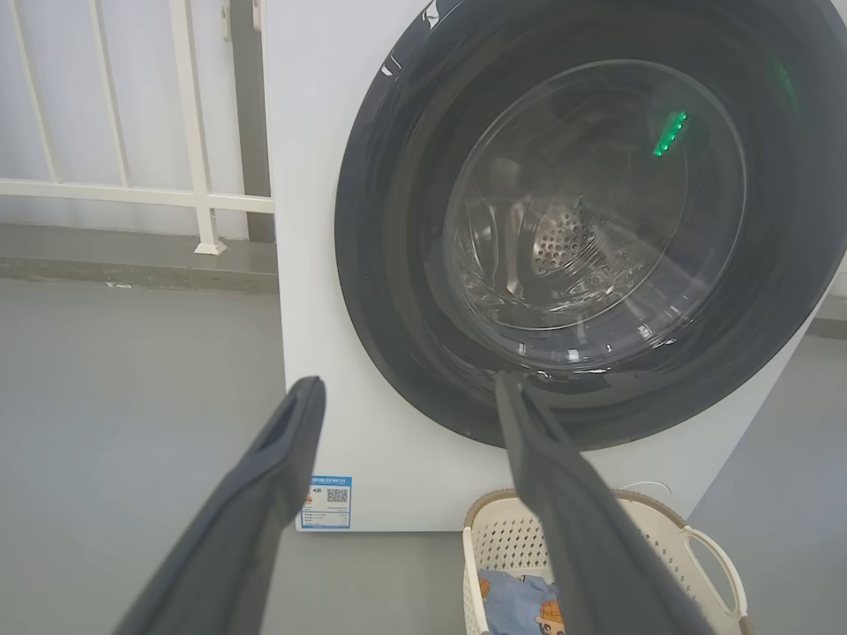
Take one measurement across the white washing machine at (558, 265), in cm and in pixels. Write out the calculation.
True span ≈ 50.6 cm
Edge pixels: (279, 265), (837, 265)
Span in the image = 837 - 279 = 558 px
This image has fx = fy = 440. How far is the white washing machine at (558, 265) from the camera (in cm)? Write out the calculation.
Depth = focal length · true span / span in the image = 440 · 50.6 / 558 = 39.9 cm
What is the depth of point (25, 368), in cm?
80.4
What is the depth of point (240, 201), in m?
1.079
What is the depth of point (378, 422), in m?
0.480
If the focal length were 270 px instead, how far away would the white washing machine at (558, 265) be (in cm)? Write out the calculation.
Depth = focal length · true span / span in the image = 270 · 50.6 / 558 = 24.5 cm
